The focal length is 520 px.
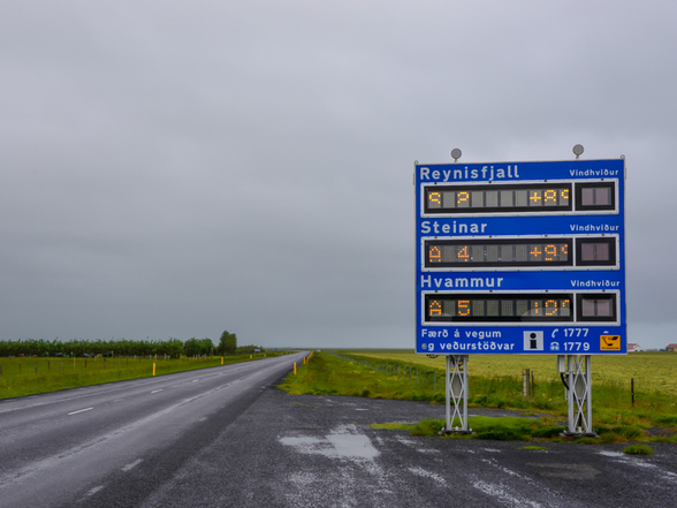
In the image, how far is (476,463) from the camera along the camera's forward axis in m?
10.0

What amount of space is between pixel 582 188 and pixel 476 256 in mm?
3083

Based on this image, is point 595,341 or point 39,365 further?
point 39,365

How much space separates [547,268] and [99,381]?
32310mm

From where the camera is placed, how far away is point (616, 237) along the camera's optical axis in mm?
13066

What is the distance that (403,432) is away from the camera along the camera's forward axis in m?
13.9

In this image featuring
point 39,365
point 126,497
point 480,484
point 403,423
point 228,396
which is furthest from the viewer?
point 39,365

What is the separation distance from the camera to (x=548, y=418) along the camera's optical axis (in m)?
16.3

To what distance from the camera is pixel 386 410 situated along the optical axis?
1913 cm

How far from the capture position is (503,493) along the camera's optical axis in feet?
25.6

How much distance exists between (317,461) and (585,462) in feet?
17.8

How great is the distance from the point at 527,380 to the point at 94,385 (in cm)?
2602

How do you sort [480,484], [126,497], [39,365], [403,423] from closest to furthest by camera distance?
[126,497], [480,484], [403,423], [39,365]

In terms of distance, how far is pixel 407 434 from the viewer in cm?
1350

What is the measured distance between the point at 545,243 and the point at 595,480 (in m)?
5.86

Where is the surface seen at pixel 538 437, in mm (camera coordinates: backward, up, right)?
(-13564, -4776, 5167)

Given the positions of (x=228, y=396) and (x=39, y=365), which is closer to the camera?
(x=228, y=396)

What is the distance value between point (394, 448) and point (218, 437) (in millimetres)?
4272

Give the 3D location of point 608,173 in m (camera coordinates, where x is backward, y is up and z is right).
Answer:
(-13.32, 1.96, 6.63)

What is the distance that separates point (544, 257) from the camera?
42.6 feet

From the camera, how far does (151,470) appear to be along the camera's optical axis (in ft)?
28.2

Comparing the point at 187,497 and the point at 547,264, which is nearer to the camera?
the point at 187,497

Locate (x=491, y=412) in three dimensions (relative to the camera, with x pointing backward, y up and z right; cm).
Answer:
(-1824, -560, 532)
